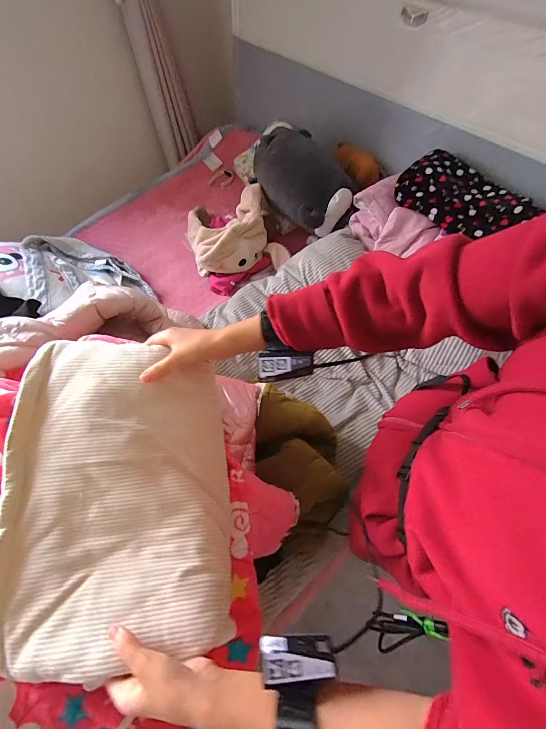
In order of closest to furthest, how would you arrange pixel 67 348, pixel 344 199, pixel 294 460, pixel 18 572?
pixel 18 572
pixel 67 348
pixel 294 460
pixel 344 199

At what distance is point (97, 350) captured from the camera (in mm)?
455

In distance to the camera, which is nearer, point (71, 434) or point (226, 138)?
point (71, 434)

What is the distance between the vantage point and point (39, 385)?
433mm

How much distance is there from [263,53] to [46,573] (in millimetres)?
1583

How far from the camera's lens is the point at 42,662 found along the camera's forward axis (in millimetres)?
345

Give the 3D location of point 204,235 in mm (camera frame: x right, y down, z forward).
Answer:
(-226, -424, 1066)

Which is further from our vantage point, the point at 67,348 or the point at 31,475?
the point at 67,348

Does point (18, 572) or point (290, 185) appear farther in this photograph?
point (290, 185)

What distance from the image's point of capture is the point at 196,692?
29.7 centimetres

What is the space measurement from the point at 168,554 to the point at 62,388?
251 millimetres

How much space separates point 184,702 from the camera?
29.0 cm

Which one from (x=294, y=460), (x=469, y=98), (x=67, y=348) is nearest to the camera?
(x=67, y=348)

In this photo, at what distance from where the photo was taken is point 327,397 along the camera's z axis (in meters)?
0.902

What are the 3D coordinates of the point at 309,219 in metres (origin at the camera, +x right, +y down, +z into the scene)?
(0.120, -0.473, 1.057)

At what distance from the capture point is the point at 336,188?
1058 millimetres

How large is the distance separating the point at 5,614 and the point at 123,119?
1672mm

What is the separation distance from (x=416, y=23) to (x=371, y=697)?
1389mm

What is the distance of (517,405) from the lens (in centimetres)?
23.7

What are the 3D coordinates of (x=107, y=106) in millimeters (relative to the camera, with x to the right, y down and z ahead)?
(-667, -1039, 1310)

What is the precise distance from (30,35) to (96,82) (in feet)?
0.679

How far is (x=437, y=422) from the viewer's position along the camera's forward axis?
16.44 inches

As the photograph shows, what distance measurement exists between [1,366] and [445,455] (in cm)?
73.1
